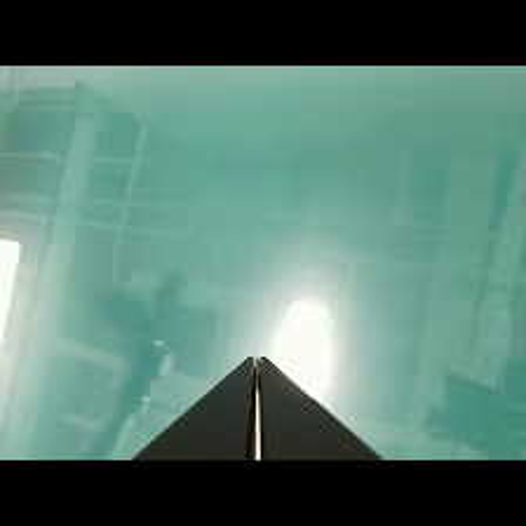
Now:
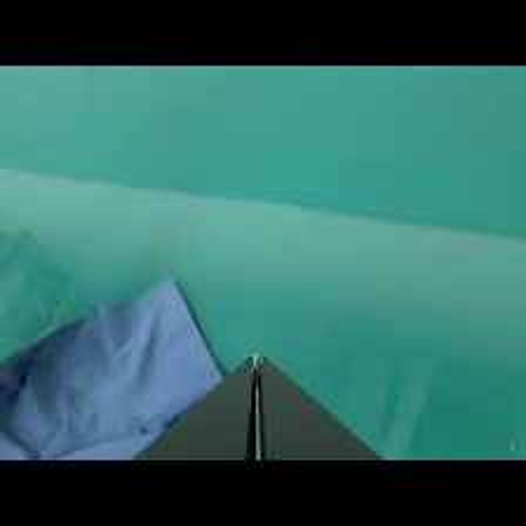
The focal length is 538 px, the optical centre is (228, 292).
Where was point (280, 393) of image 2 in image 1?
on the gripper
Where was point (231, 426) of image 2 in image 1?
on the gripper
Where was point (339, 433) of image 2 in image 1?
on the gripper
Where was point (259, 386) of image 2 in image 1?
on the gripper
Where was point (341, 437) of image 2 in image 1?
on the gripper
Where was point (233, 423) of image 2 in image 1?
on the gripper
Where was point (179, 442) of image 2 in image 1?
on the gripper
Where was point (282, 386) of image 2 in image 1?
on the gripper
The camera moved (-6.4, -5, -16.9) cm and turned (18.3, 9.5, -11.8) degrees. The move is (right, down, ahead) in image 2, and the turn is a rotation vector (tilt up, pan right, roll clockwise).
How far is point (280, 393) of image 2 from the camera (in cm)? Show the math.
Match in image 1: it moves with the camera, so can't triangulate
Estimated depth ~ 13.7 cm
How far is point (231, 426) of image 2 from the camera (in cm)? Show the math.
Match in image 1: it moves with the camera, so can't triangulate
Estimated depth ~ 11.9 cm
